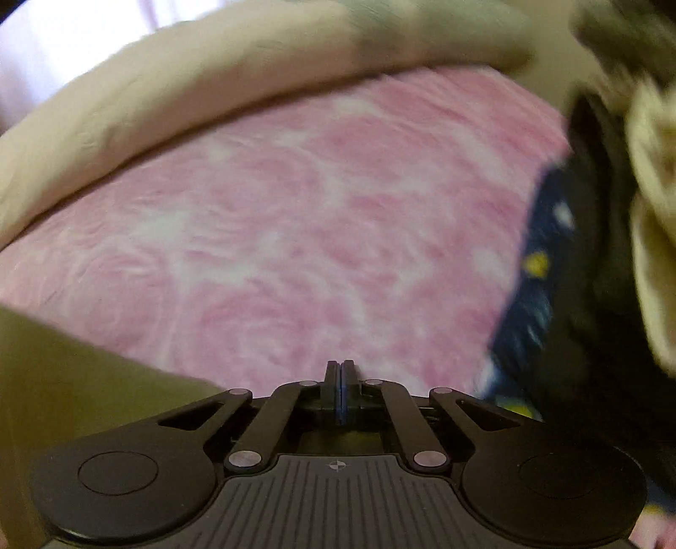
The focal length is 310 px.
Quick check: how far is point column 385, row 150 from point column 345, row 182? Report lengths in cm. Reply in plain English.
As the crow flies, point column 385, row 150 to point column 345, row 182 is 5.5 centimeters.
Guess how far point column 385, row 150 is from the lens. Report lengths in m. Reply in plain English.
The z-distance from the camera to point column 385, row 150 is 0.255 meters.
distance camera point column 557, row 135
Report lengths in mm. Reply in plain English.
From the viewpoint of this photo, point column 557, row 135 is 246 millimeters away.
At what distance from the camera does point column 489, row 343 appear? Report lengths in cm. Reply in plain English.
Point column 489, row 343 sits 15.3 centimeters from the camera.
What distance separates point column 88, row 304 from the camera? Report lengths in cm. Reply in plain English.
The distance between the lens and point column 88, row 304 is 20.3 centimeters.
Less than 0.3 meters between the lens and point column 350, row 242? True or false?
true
